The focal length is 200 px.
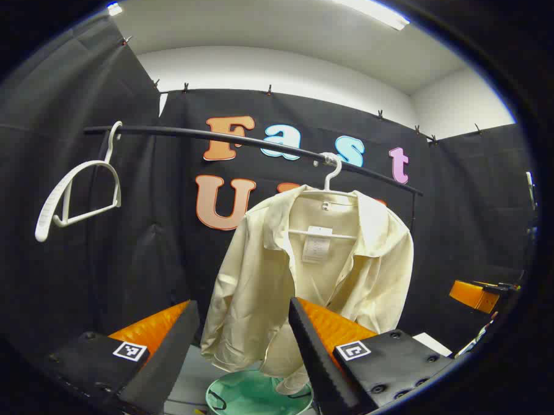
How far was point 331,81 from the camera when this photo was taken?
1174 millimetres

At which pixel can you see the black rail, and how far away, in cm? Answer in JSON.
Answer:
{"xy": [220, 135], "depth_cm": 32.1}

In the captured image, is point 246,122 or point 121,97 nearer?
point 121,97

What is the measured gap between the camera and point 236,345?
1.277 feet

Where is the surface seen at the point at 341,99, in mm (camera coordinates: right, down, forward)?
(497, -857, 1141)

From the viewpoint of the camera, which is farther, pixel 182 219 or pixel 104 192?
pixel 182 219

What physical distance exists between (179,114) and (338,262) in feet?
4.04

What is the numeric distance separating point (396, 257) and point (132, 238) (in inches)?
39.64

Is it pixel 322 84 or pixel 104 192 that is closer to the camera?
pixel 104 192

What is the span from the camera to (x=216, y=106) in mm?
1025

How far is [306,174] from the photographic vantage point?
1.01 metres

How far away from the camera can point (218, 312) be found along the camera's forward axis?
0.41 metres

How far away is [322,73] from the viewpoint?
1188 mm

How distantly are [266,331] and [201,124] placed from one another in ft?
3.88

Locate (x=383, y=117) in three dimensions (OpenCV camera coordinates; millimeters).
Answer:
(778, -705, 1088)

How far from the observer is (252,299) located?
0.41m

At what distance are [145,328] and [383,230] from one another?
0.43 m

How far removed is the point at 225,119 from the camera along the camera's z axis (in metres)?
1.00

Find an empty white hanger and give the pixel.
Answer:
(76,193)

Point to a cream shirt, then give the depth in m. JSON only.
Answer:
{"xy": [317, 272], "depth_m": 0.393}

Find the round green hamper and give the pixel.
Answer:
(256, 399)
